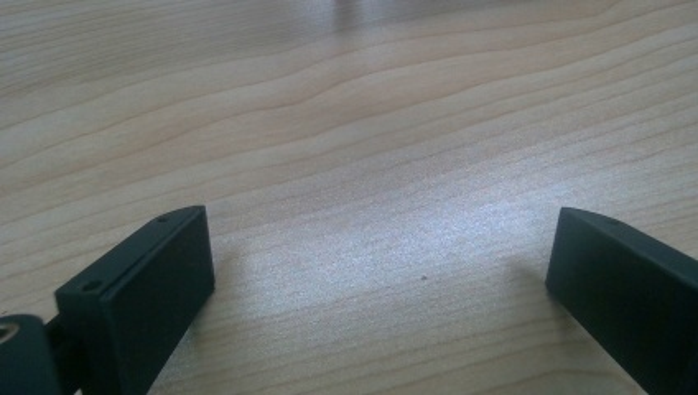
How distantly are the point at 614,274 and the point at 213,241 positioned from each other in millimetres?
95

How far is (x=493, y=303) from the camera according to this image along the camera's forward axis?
0.094m

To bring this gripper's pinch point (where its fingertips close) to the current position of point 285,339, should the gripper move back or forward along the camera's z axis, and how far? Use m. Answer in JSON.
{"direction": "back", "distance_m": 0.023}

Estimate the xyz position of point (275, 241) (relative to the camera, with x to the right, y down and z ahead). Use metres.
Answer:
(-0.020, 0.013, 0.102)

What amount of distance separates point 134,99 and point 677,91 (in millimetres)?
196

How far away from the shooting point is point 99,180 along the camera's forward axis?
111 millimetres

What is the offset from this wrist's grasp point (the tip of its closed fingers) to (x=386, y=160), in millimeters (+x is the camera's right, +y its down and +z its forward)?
(2, -18, 2)

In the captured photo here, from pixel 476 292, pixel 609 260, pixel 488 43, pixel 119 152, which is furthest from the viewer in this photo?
pixel 488 43

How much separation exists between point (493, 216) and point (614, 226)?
0.036 meters

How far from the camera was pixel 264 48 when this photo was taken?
0.139 m

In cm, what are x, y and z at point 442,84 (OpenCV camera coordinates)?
(3.5, -4.1, 13.0)

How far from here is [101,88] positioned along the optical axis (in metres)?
0.129

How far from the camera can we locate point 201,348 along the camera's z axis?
8.9 cm

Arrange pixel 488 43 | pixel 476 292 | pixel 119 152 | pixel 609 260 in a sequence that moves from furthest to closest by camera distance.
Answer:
pixel 488 43, pixel 119 152, pixel 476 292, pixel 609 260

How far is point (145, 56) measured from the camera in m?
0.137

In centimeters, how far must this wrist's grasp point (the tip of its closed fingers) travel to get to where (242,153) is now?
4.9

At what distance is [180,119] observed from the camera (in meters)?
0.122

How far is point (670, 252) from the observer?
61 millimetres

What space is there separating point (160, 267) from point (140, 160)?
6.5 centimetres

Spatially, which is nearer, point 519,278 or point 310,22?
point 519,278

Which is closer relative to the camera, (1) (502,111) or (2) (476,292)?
(2) (476,292)

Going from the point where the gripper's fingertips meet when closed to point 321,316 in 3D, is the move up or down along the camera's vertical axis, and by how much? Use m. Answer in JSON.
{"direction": "down", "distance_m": 0.024}

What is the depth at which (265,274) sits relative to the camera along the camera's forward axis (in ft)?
0.320

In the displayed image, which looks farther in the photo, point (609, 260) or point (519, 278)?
point (519, 278)

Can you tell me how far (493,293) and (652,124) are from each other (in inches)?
3.44

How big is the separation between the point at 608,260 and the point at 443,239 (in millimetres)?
42

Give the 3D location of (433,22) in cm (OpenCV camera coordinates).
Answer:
(3.6, -7.2, 14.6)
